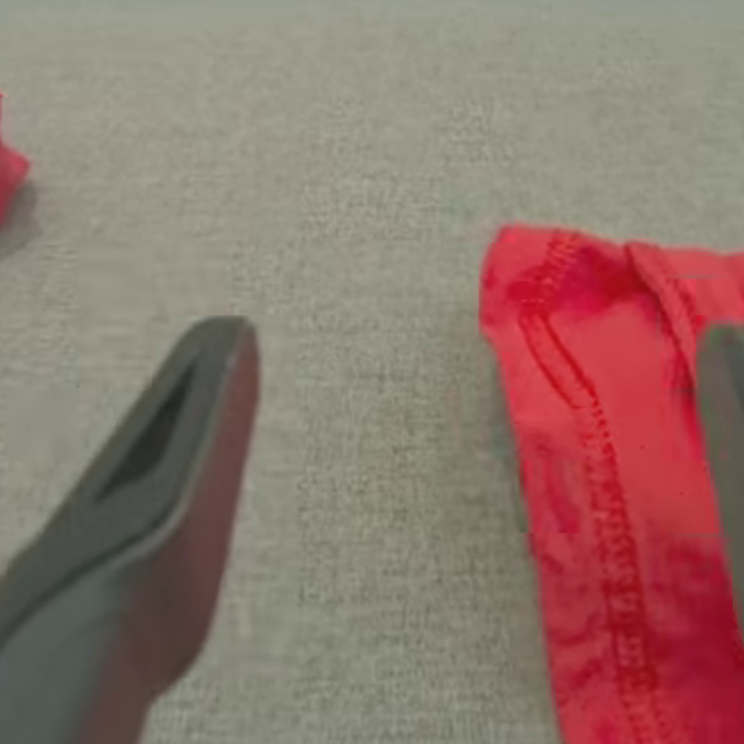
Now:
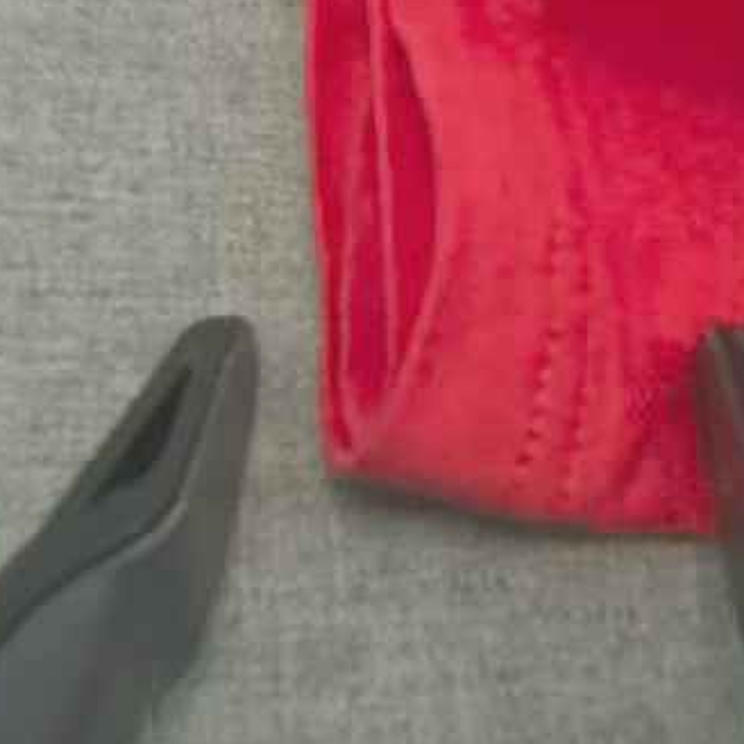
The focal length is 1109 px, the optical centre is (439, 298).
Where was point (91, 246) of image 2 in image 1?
[465, 413]
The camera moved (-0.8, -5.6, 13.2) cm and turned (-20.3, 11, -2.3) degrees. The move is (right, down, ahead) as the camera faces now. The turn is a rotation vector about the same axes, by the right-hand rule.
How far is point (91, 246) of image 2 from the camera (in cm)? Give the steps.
In image 1: (465, 413)
Lens distortion: small
Corrected for the turn = (465, 413) rotated by (20.3, -11, 2.3) degrees = (249, 8)
Disparity in y = 8 - 246 = -238 px
Pixels from centre = 8 - 298 = -290 px
Depth = (focal length × move down - pixels from centre × move ahead) / disparity = (1109 × (-5.6) - (-290) × 13.2) / (-238) = (-6210.4 - (-3828)) / (-238) = -2382.4 / (-238) = 10.0 cm
